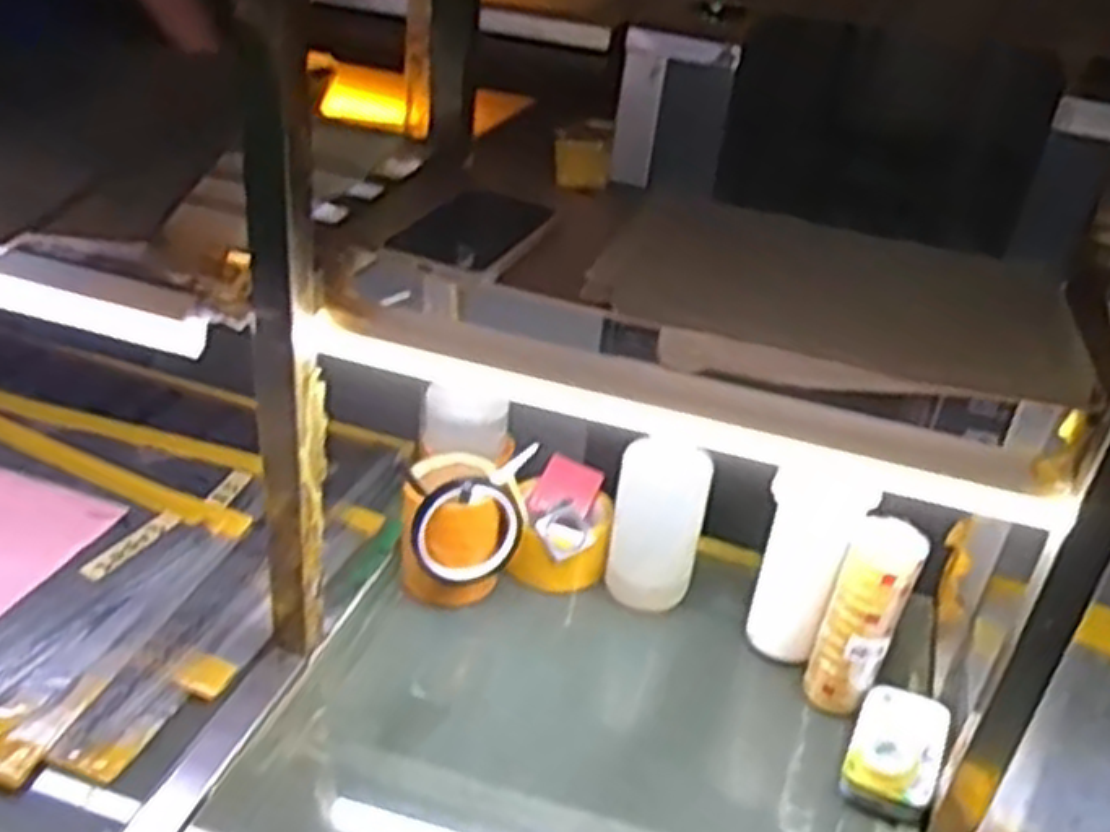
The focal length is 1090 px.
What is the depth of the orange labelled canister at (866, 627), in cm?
84.9
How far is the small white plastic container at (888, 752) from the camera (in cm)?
84.3
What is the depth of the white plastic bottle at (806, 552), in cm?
88.4
